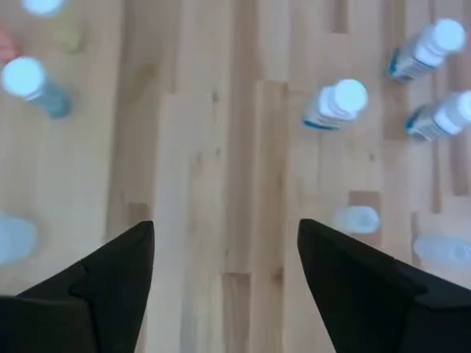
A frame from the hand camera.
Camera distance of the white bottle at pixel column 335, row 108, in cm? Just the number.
36.4

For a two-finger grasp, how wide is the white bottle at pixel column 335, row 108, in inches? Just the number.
2.1

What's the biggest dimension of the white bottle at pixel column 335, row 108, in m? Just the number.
0.074

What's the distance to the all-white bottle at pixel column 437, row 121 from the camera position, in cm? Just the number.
39.3

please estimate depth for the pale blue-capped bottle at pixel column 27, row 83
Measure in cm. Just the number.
20.9

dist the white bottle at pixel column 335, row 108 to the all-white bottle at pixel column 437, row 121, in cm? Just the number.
14.4

